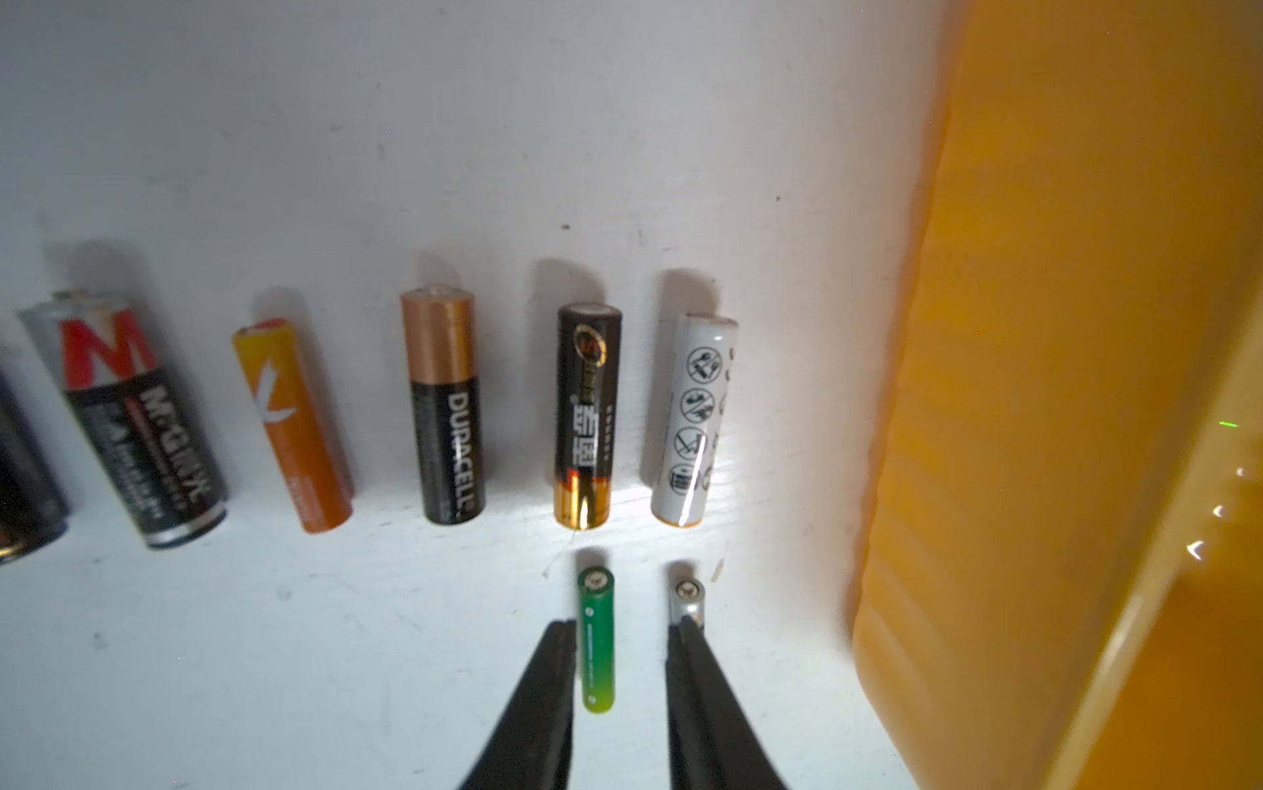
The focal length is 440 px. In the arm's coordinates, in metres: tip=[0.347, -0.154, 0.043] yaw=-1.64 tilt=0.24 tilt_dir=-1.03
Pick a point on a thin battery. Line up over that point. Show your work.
Thin battery: pixel (445, 413)
Where the gripper would land: (605, 544)
Offset right in the picture: about -0.033 m
Offset up in the picture: about 0.046 m
Picture right, in the arm's axes = (cos(yaw), sin(yaw)) = (cos(-1.64), sin(-1.64)) = (-0.069, -0.998)
Picture up, in the arm's axes = (-sin(yaw), cos(yaw)) = (0.998, -0.069)
Move = offset right * picture right + offset up * picture up = -0.033 * (-0.069, -0.998) + 0.046 * (0.998, -0.069) = (0.048, 0.030) m
Goal = tip + move = (0.347, -0.154) + (0.048, 0.030) = (0.395, -0.124) m
Distance to move = sqrt(0.048^2 + 0.030^2) = 0.057 m
Lined up before the move (within 0.02 m)? 0.057 >= 0.02, so no
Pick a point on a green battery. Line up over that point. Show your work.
Green battery: pixel (594, 580)
Where the gripper would land: (605, 544)
Offset right in the picture: about -0.004 m
Offset up in the picture: about -0.006 m
Picture right, in the arm's axes = (cos(yaw), sin(yaw)) = (cos(-1.64), sin(-1.64)) = (-0.069, -0.998)
Picture up, in the arm's axes = (-sin(yaw), cos(yaw)) = (0.998, -0.069)
Move = offset right * picture right + offset up * picture up = -0.004 * (-0.069, -0.998) + (-0.006) * (0.998, -0.069) = (-0.006, 0.004) m
Goal = tip + move = (0.347, -0.154) + (-0.006, 0.004) = (0.341, -0.150) m
Distance to move = sqrt((-0.006)^2 + 0.004^2) = 0.007 m
Lined up before the move (within 0.02 m)? 0.007 < 0.02, so yes
